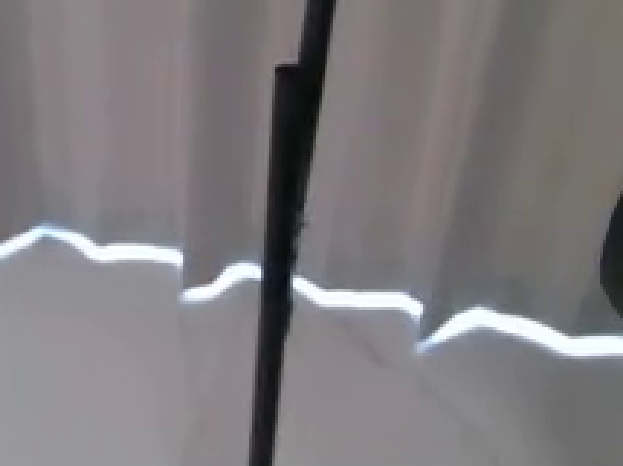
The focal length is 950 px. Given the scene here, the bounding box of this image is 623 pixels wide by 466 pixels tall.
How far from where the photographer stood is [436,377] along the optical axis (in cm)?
154.4

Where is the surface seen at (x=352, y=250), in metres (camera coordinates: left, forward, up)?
(-0.066, 1.656, -0.031)

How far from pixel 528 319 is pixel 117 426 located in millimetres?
719

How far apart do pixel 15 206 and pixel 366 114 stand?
65.2 centimetres

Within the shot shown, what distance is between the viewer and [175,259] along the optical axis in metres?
1.674

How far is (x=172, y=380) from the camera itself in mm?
1467

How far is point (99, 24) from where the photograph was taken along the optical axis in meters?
1.483

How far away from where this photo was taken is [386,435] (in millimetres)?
1436

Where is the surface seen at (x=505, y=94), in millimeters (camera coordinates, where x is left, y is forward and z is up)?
(-279, 1444, 203)

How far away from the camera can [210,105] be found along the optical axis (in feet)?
4.902

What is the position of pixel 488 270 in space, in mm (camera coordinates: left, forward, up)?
(-287, 1627, -63)

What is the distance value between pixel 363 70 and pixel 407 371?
482 mm

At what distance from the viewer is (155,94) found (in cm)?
152.3

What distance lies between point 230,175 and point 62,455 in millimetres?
542

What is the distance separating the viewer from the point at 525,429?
4.853 feet

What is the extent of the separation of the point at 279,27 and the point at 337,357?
53.3 cm

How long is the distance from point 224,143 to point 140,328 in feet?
1.102

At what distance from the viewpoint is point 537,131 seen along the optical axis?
147.9 centimetres
